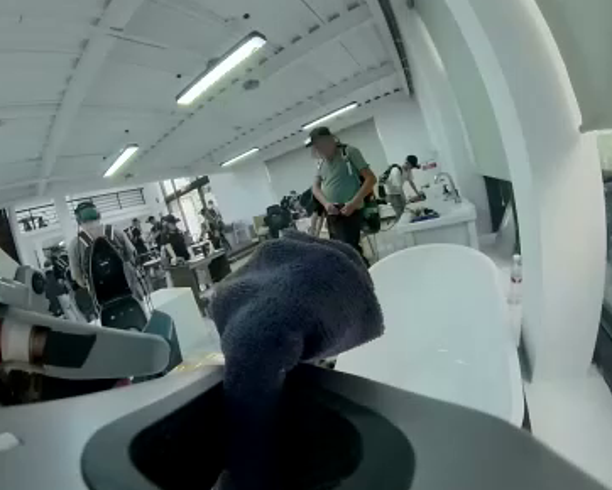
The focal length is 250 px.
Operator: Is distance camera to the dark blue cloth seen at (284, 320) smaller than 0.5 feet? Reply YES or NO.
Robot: YES.
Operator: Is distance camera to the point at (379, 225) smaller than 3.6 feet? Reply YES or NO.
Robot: NO.
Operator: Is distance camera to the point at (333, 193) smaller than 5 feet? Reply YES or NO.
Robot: NO.
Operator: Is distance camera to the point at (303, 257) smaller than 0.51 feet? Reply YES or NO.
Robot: YES.
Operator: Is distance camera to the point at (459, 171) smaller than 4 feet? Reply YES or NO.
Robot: NO.
